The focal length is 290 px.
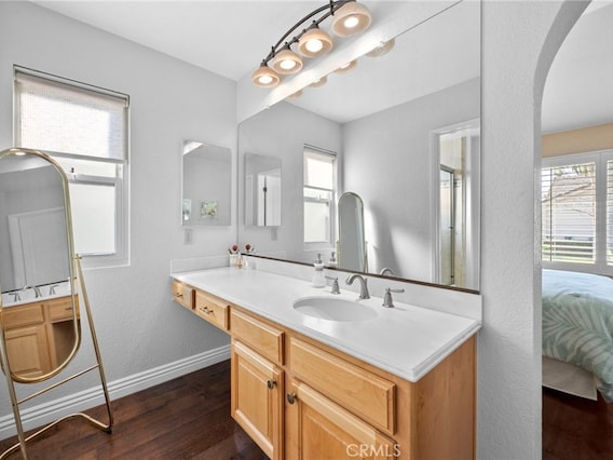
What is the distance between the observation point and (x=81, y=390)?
1.85m

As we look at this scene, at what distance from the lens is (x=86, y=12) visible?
1753 millimetres

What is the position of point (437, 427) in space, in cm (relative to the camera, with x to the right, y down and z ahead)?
(42, 63, 94)

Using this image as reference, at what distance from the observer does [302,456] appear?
3.72 ft

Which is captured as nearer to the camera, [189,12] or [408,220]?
[408,220]

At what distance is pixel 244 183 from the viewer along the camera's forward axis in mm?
2576

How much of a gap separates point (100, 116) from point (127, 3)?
71cm

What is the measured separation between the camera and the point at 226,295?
1562 millimetres

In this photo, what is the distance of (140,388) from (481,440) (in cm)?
216

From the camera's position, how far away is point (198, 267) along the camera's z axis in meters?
2.38

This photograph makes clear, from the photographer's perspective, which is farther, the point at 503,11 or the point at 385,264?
the point at 385,264

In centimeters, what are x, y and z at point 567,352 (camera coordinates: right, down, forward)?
(183, 86, 210)

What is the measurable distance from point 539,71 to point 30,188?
2.43 meters

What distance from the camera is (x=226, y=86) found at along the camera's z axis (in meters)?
2.55

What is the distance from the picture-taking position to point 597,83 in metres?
2.79

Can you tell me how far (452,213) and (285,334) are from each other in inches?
36.0

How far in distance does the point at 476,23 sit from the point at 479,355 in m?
1.35

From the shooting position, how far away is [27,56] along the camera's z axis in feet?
5.41

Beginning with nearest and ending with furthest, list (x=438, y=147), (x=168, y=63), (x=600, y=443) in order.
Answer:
1. (x=438, y=147)
2. (x=600, y=443)
3. (x=168, y=63)

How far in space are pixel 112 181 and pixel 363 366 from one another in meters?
2.05

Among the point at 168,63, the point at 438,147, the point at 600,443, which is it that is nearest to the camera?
the point at 438,147

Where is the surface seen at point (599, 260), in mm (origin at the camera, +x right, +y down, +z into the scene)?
(3904, 412, 4015)

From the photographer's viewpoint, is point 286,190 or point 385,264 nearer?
point 385,264
